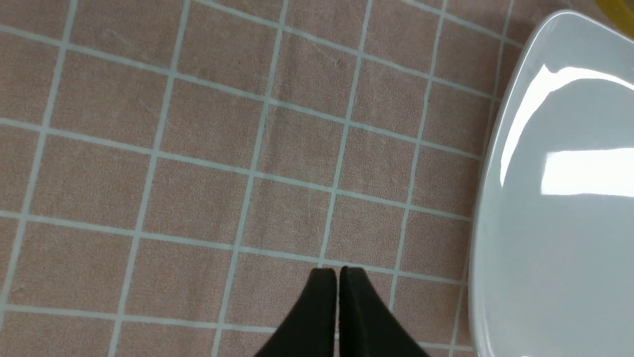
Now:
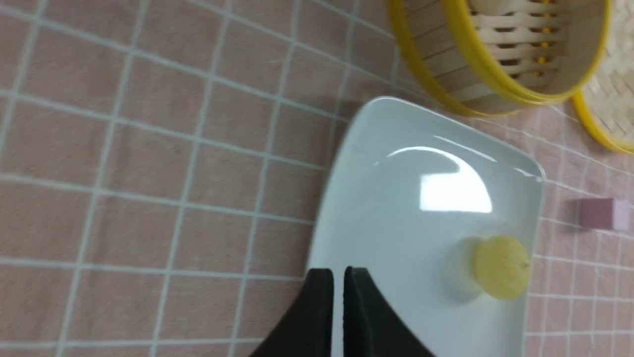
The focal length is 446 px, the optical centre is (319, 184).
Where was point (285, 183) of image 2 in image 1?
[450, 109]
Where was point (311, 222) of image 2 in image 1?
[477, 157]
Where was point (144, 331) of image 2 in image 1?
[309, 253]
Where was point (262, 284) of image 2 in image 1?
[425, 219]
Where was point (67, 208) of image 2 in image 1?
[238, 116]
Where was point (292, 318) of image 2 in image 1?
on the gripper
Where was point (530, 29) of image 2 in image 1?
out of view
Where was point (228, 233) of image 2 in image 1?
[390, 158]
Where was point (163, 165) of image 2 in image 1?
[328, 80]
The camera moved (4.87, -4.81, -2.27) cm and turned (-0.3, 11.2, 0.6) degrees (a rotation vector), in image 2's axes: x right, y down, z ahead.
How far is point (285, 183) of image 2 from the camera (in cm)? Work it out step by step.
Match in image 1: (450, 109)
Lens distortion: small
Without the rotation = (450, 109) rotated by (0.3, -11.2, -0.6) degrees = (359, 108)
Shift in y = 108 - 183 = -75 px
Pixels from centre = 108 - 184 = -76 px
Depth = (focal length * move down - pixels from centre * move ahead) / shift = (446 * (-4.81) - (-76) * (-2.27)) / (-75) = (-2145.26 - 172.52) / (-75) = -2317.78 / (-75) = 30.9 cm
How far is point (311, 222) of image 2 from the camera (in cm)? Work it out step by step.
Match in image 1: (477, 157)
Lens distortion: small
Without the rotation = (477, 157) rotated by (0.3, -11.2, -0.6) degrees = (384, 155)
Shift in x = 384 - 311 = 73 px
Pixels from centre = 384 - 319 = 65 px
Depth = (focal length * move right - pixels from centre * move ahead) / shift = (446 * 4.87 - 65 * (-2.27)) / 73 = (2172.02 - (-147.55)) / 73 = 2319.57 / 73 = 31.8 cm
